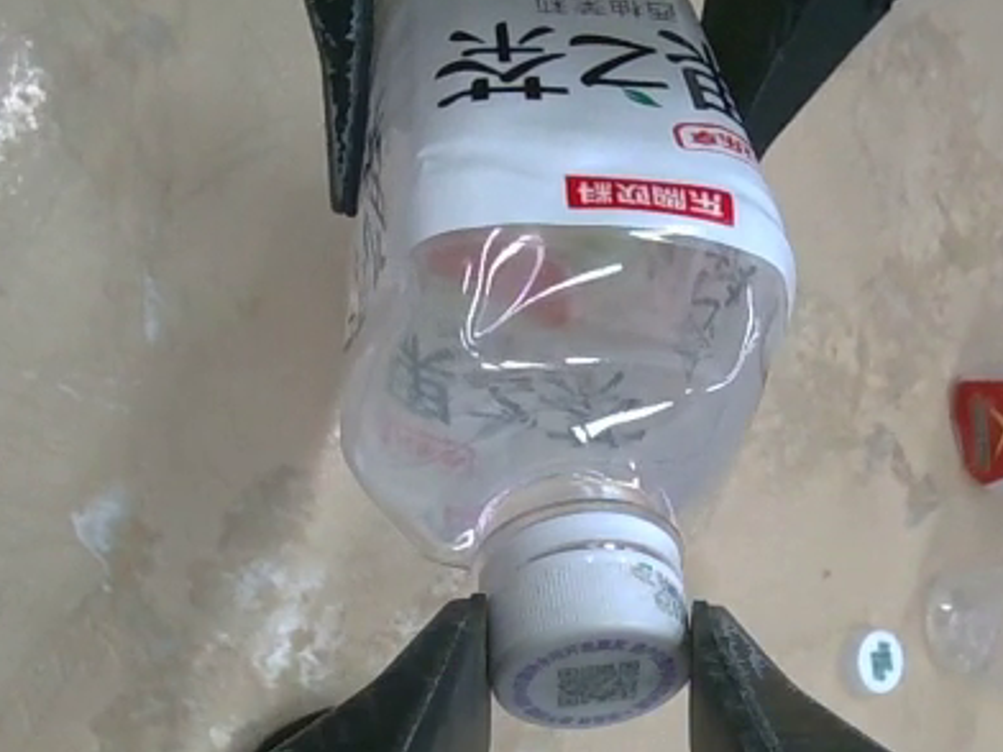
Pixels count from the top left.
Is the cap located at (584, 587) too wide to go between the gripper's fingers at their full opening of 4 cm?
no
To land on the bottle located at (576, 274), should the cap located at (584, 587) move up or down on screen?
up
